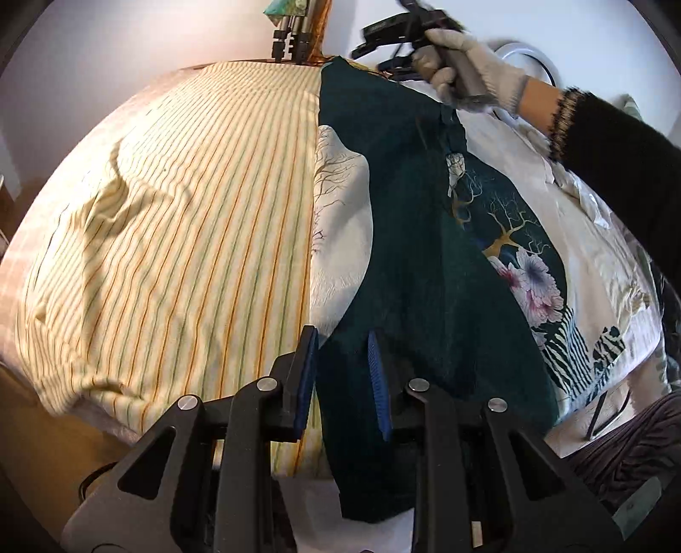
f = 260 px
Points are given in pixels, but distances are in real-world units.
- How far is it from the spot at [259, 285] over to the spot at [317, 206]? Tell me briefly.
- approx 63 mm
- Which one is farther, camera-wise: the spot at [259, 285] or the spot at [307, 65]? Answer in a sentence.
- The spot at [307, 65] lies farther out.
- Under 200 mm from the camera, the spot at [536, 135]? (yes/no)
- no
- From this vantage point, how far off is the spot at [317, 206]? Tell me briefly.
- Somewhere near 163 mm.
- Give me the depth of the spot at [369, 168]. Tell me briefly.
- Looks like 195 mm.
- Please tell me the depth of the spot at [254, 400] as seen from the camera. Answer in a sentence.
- The spot at [254, 400] sits about 67 mm away.
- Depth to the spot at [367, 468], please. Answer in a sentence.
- The spot at [367, 468] sits about 89 mm away.
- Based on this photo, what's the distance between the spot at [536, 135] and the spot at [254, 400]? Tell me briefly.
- Somewhere around 605 mm.
